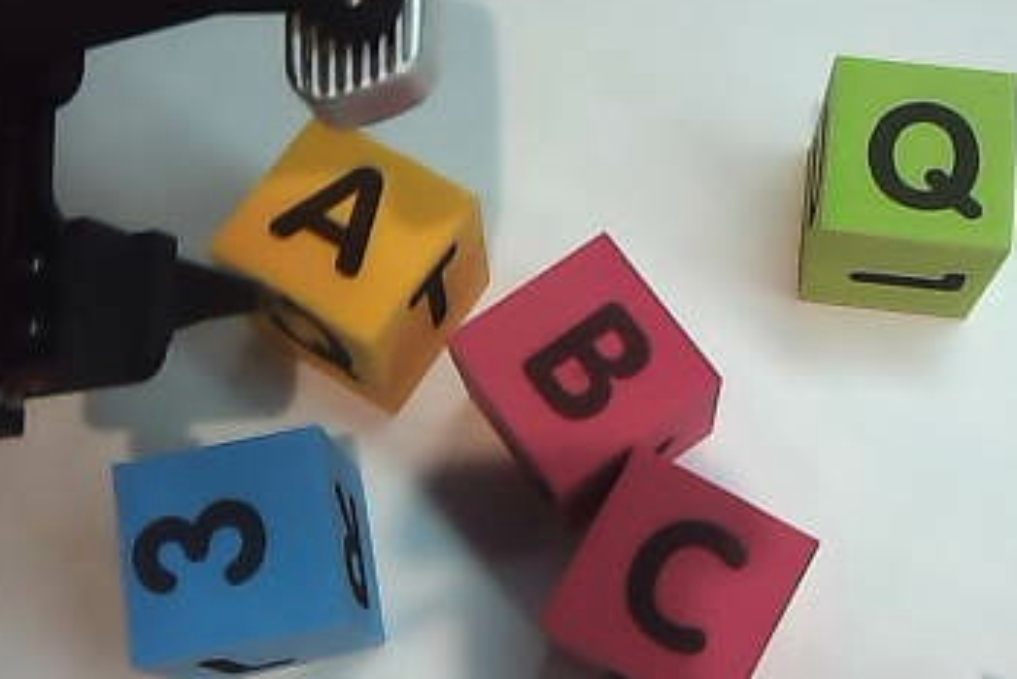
(1) If you cut the picture in two and binned the half without the red block at column 680, row 581, which half, right or left, did you bin?
[A] left
[B] right
Solution: [A] left
(2) Which way do you tap the red block at column 680, row 581, right or left in this view, to open the gap between it and the lime-green cube at column 907, row 225?
[A] left
[B] right
Solution: [A] left
(3) If the lime-green cube at column 907, row 225 rolls and bumps the blue block at column 246, row 543, does the blue block at column 246, row 543 get pushed left or right as the camera sees it?
[A] right
[B] left
Solution: [B] left
(4) After a quarter turn clockwise of the image, which of the lime-green cube at column 907, row 225 or the red block at column 680, row 581 lies closer to the right edge?
[A] the lime-green cube
[B] the red block
Solution: [A] the lime-green cube
